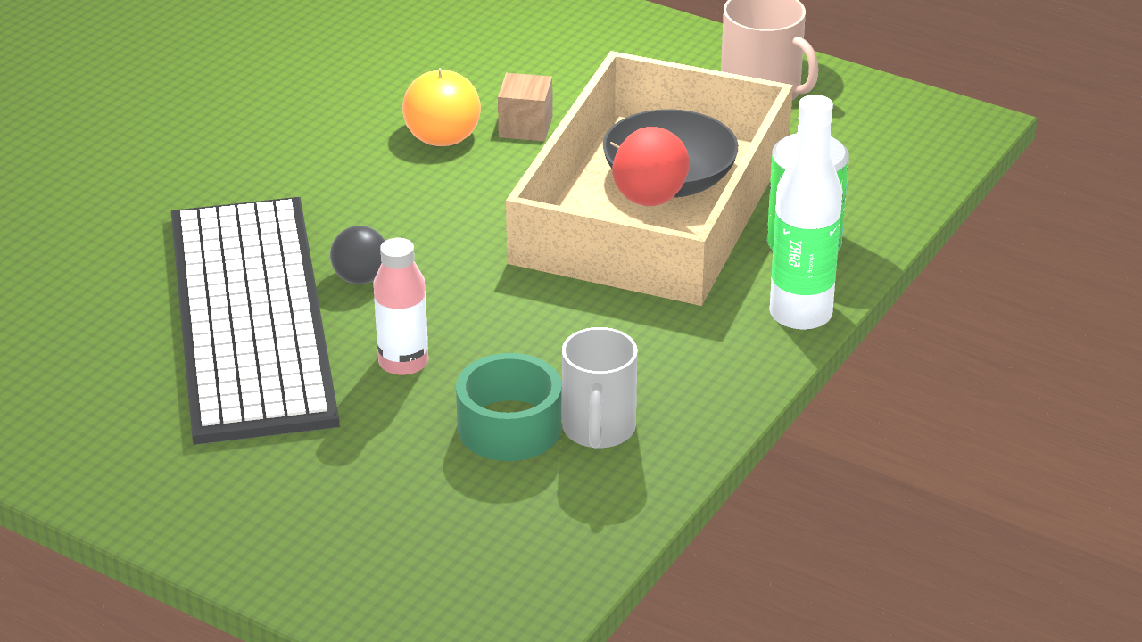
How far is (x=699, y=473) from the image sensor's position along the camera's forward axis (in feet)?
6.633

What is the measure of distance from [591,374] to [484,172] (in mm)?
462

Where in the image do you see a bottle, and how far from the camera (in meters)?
(806, 224), 2.115 meters

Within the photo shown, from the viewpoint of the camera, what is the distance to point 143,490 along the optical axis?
200.5 centimetres

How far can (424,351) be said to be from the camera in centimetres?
213.2

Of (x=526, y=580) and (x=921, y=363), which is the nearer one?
(x=526, y=580)

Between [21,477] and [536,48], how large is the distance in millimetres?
854

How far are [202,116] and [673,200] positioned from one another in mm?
526

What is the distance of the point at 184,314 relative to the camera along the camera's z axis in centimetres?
218.4

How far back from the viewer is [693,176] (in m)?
2.382

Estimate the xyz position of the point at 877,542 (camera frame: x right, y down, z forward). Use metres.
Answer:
(0.433, 0.314, 3.280)

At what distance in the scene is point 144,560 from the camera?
6.348ft

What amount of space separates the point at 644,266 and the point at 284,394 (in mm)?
371

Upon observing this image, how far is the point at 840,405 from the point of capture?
3525 millimetres

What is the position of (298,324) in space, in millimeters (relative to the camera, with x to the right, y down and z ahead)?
(-255, 3, 2167)

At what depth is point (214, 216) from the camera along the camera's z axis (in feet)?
7.576

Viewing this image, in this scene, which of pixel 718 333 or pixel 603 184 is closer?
pixel 718 333

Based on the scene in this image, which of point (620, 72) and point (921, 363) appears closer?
point (620, 72)
